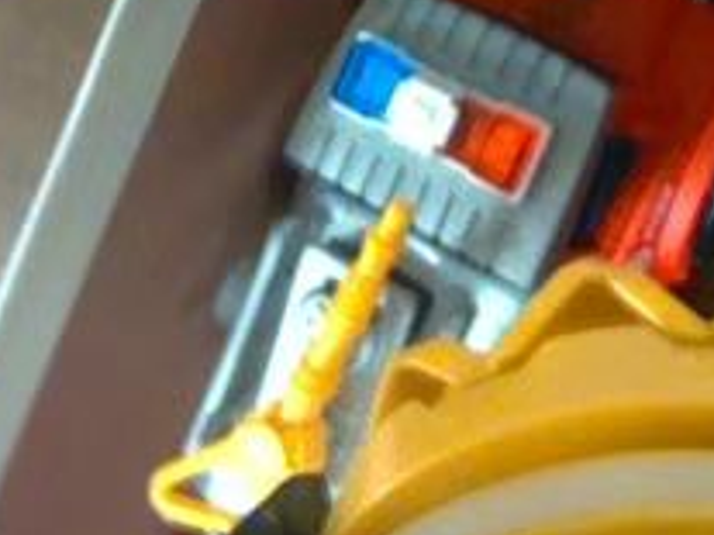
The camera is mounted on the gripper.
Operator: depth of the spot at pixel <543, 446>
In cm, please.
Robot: 7.8
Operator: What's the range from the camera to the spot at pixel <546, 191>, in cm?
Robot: 14.1
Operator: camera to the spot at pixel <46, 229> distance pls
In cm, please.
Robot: 15.9
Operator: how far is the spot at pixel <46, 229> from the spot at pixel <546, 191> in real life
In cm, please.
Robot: 6.6
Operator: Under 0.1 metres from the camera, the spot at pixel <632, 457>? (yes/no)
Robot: yes
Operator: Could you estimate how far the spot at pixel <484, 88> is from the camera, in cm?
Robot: 14.3
